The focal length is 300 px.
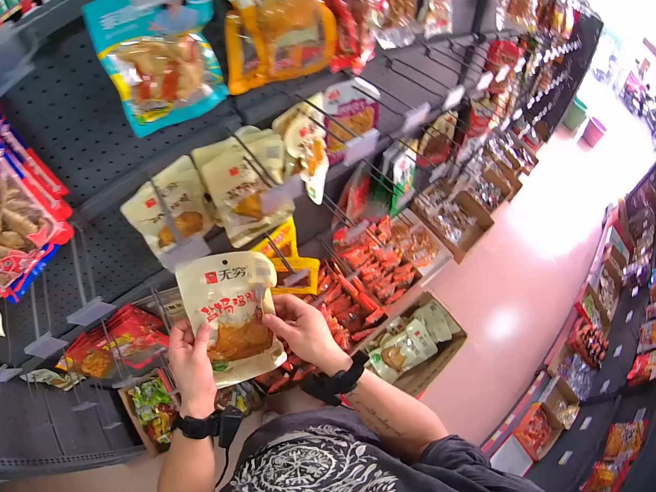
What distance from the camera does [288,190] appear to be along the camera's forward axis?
1.983 feet

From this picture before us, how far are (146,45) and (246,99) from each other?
0.782 ft

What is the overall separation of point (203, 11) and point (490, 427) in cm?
197.2

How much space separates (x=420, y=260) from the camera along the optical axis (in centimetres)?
153.9

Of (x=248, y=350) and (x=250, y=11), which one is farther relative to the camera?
(x=248, y=350)

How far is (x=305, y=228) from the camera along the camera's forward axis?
93.2 cm

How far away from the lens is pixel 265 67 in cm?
38.8

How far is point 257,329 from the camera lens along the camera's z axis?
1.430ft

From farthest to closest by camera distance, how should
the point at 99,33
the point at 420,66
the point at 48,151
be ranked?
the point at 420,66 → the point at 48,151 → the point at 99,33

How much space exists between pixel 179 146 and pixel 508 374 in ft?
7.788

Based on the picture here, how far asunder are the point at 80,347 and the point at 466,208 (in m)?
1.889

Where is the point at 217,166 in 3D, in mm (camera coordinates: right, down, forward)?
(-174, -127, 449)

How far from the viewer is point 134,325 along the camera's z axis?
60.5 cm

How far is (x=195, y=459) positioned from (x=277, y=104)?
599 millimetres

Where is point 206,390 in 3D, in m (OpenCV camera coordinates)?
(-0.163, 0.204, 0.364)

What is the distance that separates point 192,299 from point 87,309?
0.151 metres

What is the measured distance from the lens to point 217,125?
0.452 meters

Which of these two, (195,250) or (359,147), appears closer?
(195,250)

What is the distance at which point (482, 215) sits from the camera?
158.6 cm

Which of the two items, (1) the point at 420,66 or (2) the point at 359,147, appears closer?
(2) the point at 359,147

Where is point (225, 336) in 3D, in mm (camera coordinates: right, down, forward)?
(-150, 138, 423)

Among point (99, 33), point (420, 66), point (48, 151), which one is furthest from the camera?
point (420, 66)

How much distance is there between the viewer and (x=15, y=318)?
1.194 feet
